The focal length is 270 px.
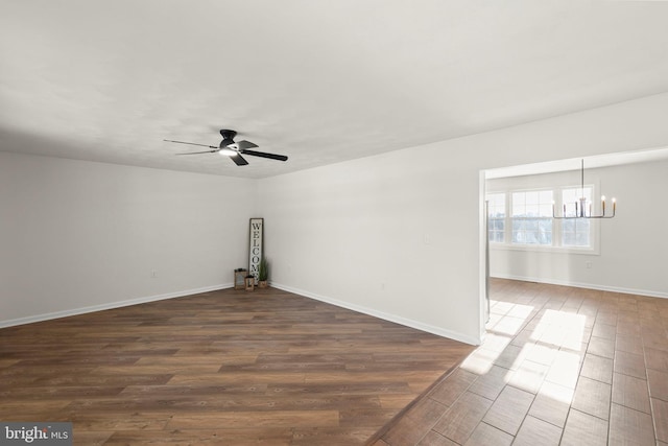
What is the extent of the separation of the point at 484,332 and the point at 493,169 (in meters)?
2.06

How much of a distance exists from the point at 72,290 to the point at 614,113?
7259 mm

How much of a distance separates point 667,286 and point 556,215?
6.64ft

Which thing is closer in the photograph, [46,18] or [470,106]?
[46,18]

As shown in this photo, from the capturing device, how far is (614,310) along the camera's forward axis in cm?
423

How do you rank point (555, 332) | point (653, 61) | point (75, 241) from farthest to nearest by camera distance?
point (75, 241) → point (555, 332) → point (653, 61)

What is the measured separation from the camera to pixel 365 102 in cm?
234

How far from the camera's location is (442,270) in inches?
138

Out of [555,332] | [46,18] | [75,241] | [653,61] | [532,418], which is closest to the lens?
[46,18]

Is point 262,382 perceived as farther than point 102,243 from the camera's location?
No

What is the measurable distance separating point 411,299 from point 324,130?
8.44ft

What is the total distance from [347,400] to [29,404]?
8.40ft

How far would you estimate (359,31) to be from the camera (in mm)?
1433

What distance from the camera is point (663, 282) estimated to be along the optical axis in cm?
487

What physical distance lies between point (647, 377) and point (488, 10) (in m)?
3.51

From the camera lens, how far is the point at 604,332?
11.4 ft

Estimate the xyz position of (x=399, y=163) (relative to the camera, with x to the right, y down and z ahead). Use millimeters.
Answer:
(958, -873, 3941)

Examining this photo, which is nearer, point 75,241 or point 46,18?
point 46,18

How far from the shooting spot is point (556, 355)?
296 centimetres

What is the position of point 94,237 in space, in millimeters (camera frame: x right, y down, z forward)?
(-4046, 247, 4535)

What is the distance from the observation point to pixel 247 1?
4.05 feet

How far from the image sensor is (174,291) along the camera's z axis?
17.5 ft

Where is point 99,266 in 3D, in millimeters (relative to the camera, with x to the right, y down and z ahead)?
(-3995, 747, 4578)
